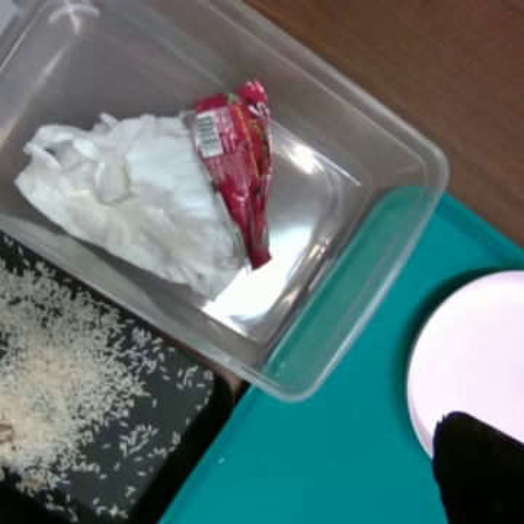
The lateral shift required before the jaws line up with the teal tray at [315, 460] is 88 mm right.
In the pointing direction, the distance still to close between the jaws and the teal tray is 215 mm.
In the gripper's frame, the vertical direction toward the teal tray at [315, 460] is down.
